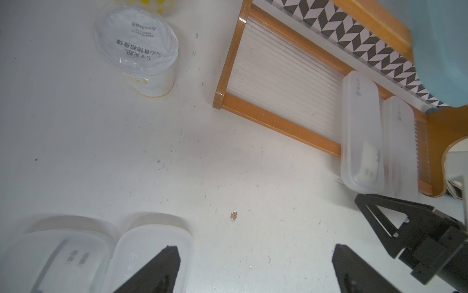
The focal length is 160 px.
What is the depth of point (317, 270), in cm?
25.5
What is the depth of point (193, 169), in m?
0.219
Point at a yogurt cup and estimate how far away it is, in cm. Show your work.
Pixel: (135, 40)
Endpoints: (118, 66), (165, 21)
Span in the image = √((165 − 118)² + (66 − 21)²) = 65 px
True span ≈ 6.6 cm
Depth = focal length × true span / span in the image = 160 × 6.6 / 65 = 16.2 cm
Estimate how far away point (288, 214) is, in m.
0.256
